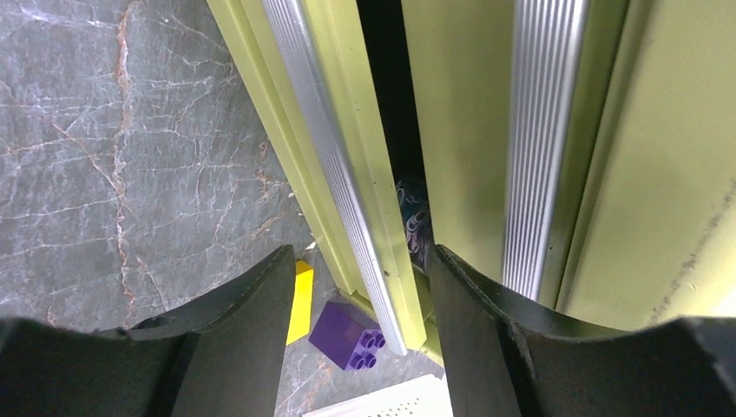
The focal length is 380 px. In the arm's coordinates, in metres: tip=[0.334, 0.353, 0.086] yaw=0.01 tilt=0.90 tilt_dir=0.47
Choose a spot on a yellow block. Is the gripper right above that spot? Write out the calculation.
Yellow block: pixel (305, 273)
Where the gripper would land: (362, 251)
Gap right in the image ≈ 0.018 m, ignoring height (the point only appears left of the landing spot because of the viewpoint)
Gap up in the image ≈ -0.057 m
Image right, in the arm's axes = (cos(yaw), sin(yaw)) = (cos(0.01), sin(0.01)) = (1.000, 0.010)
Image up, in the arm's axes = (-sin(yaw), cos(yaw)) = (-0.010, 1.000)
Move = gap right × image right + gap up × image up = 0.018 × (1.000, 0.010) + (-0.057) × (-0.010, 1.000) = (0.019, -0.057) m
Goal = tip + move = (0.334, 0.353) + (0.019, -0.057) = (0.353, 0.296) m
Distance to move = √(0.019² + (-0.057)²) = 0.060 m
Lined up (within 0.02 m)? 0.060 ≥ 0.02, so no
